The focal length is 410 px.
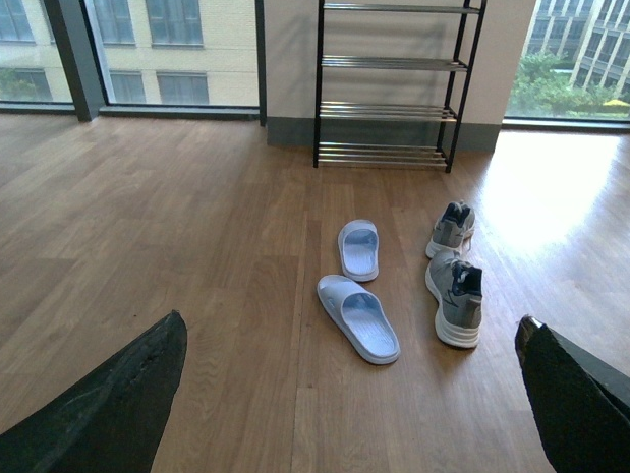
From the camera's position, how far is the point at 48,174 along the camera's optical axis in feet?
4.67

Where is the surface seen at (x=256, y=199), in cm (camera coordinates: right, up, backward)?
(-18.0, 11.4, -126.6)

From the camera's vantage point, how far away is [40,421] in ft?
0.21

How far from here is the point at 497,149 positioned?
5.567 ft

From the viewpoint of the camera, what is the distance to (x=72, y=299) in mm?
855

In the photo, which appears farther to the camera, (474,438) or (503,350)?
(503,350)

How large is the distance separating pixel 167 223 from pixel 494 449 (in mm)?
936

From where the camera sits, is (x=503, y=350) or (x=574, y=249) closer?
(x=503, y=350)

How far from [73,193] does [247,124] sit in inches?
35.05

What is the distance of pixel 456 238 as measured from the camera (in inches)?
38.34

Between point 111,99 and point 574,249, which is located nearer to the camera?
point 574,249

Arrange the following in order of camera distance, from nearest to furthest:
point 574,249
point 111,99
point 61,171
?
point 574,249 < point 61,171 < point 111,99

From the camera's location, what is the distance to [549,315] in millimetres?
842

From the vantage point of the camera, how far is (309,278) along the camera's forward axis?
934 millimetres

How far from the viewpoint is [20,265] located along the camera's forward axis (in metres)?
0.95

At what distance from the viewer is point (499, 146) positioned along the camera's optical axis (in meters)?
1.72

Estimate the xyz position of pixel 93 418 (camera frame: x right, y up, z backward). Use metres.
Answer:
(-0.037, -0.030, -0.066)

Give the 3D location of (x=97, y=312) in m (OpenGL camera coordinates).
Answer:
(-0.446, -0.157, -0.822)

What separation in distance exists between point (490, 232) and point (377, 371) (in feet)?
1.98

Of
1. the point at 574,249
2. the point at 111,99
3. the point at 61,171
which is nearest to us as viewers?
the point at 574,249

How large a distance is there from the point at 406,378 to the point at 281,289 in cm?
32.9

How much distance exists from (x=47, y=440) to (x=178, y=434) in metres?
0.64

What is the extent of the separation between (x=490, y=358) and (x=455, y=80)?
111.1cm
